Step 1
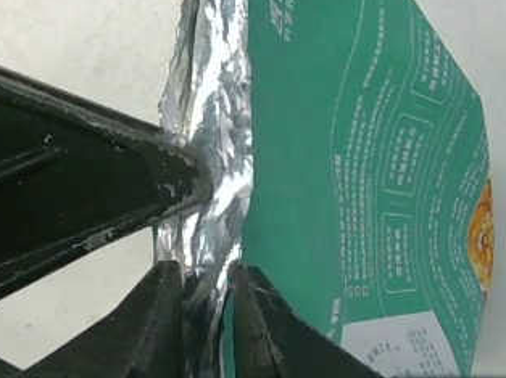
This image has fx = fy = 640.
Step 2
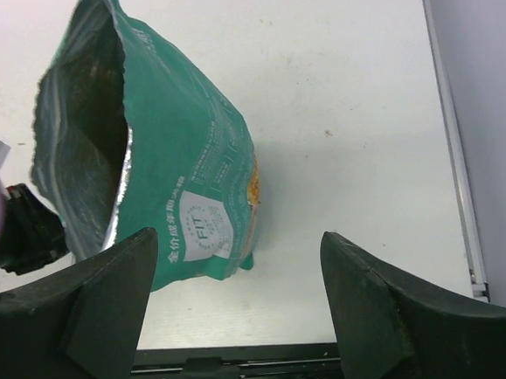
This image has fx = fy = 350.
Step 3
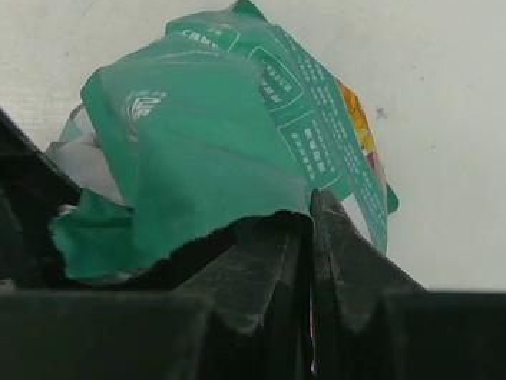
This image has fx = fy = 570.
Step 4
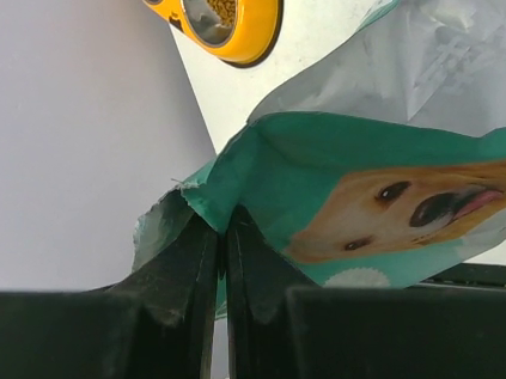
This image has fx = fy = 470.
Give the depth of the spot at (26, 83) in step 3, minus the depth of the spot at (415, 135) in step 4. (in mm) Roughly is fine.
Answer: 299
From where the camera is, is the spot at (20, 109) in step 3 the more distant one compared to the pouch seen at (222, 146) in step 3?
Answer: Yes
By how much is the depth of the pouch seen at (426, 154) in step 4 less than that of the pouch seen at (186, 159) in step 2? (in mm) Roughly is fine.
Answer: 73
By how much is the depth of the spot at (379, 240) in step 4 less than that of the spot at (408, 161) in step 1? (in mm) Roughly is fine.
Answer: 45
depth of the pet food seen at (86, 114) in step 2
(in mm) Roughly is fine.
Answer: 243
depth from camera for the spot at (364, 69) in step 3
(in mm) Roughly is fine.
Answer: 505
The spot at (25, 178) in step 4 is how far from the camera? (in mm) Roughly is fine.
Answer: 732
